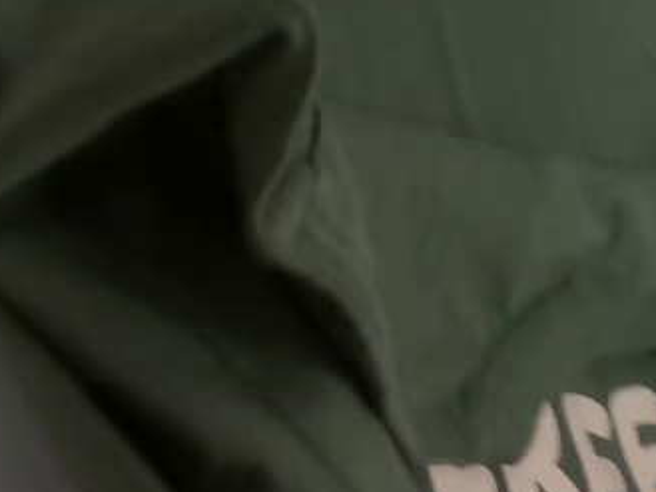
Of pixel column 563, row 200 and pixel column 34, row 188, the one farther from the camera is pixel column 563, row 200.
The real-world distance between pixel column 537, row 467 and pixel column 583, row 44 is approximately 21.2 centimeters.
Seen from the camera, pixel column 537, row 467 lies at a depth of 38.1 centimeters.
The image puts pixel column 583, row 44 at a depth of 51.9 centimeters.
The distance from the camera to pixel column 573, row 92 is 49.5 centimeters.
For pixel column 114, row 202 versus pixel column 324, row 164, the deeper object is pixel column 324, row 164.
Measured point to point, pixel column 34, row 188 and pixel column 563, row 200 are 24.7 centimeters apart.
